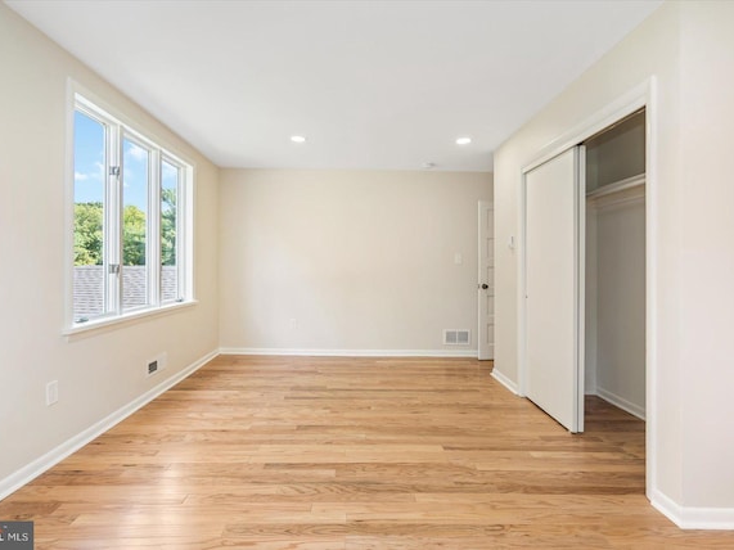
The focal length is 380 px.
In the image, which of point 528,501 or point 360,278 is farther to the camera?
point 360,278

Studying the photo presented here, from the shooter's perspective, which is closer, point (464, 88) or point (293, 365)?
point (464, 88)

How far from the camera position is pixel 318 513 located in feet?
6.11

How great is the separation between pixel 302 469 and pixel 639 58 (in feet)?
9.83

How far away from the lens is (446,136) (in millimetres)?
3911

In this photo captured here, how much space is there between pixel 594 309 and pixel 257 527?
348 cm

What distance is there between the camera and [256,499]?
1965mm

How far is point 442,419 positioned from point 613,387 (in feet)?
5.65

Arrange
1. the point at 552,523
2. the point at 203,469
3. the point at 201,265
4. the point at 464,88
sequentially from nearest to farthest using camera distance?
the point at 552,523 → the point at 203,469 → the point at 464,88 → the point at 201,265

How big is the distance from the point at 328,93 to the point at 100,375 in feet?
8.80

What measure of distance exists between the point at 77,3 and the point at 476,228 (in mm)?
4601

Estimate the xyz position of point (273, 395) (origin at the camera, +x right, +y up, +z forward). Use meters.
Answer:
(-0.90, -1.15, 3.61)

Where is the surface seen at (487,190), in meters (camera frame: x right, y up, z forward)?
(1.66, 1.16, 5.31)

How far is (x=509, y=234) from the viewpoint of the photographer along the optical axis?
12.9 feet

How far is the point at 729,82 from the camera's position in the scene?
182 centimetres

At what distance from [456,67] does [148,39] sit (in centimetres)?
192

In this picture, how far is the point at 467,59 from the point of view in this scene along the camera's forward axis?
2.46 metres

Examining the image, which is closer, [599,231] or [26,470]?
[26,470]

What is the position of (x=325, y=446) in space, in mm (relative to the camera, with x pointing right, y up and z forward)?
(-282, -1162, 2575)

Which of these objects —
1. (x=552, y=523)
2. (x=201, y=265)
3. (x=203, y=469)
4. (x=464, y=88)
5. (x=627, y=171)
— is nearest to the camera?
(x=552, y=523)

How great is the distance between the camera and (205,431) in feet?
9.11

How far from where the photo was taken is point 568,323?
2.89 meters

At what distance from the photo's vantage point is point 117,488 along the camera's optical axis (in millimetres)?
2027
